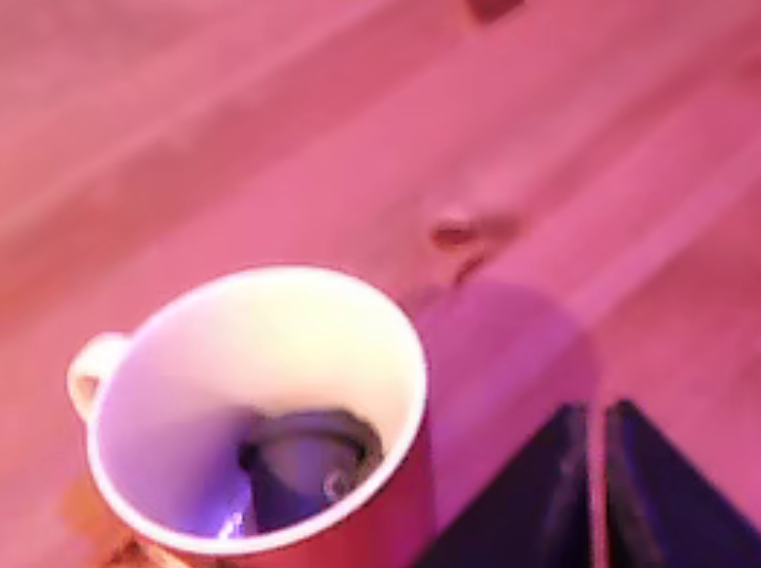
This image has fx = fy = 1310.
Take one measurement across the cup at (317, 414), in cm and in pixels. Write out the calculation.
True size: about 7.9 cm
Opposite edges: (136, 536), (422, 345)
Apparent size = sqrt((422 - 136)^2 + (536 - 345)^2) = 344 px
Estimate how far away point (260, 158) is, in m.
0.500
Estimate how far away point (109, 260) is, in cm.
46.6
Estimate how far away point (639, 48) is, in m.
0.533
